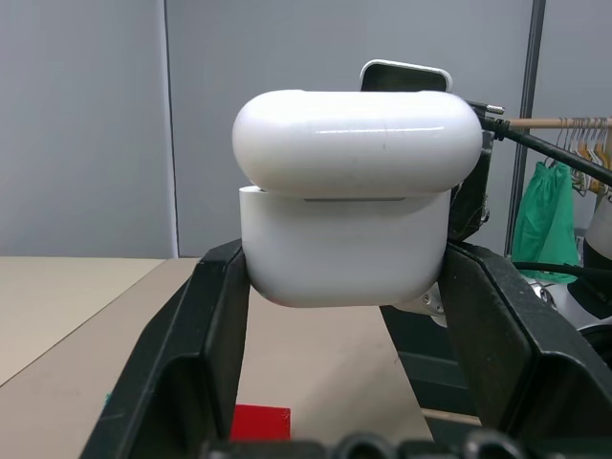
Tell me the distance from the camera to the point at (340, 263). Report lengths in inches. Roughly is fine. Digits only.

3

the depth at the point at (350, 406) (inches)? Roughly is fine. Digits only.

13

How far is the point at (240, 280) from where the picture was taken (inches)? Roughly is fine. Digits only.

3

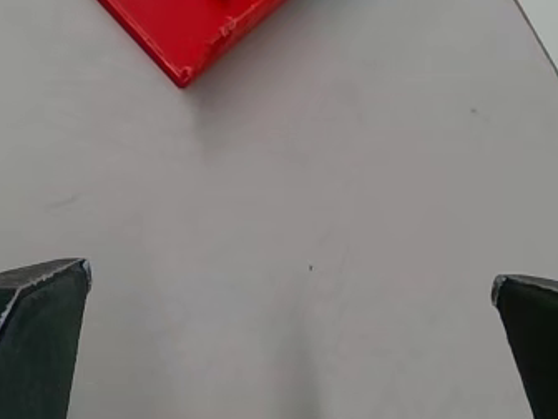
Tell me the distance from the camera to the point at (342, 160). Report lengths in inches. Roughly is fine. Digits only.

9

the depth at the point at (313, 128) (inches)? Roughly is fine. Digits only.

9

How far is the point at (324, 78) from where the picture was taken (inches)? Roughly is fine. Digits only.

9

